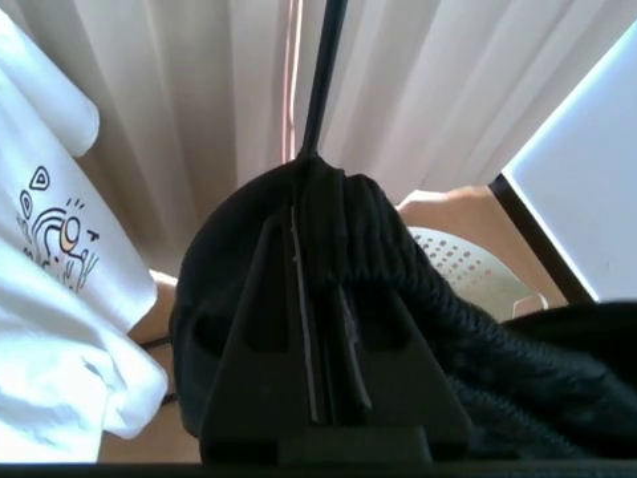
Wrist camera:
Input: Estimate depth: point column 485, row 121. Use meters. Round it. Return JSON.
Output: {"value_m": 1.27}
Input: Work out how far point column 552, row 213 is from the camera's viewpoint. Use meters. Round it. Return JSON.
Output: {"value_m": 1.51}
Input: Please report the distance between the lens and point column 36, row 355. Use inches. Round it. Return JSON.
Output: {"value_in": 14}
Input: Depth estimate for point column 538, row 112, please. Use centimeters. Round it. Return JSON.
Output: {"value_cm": 134}
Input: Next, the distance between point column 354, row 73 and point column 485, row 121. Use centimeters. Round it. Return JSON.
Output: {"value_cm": 54}
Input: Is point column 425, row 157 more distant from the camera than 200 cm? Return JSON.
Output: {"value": false}
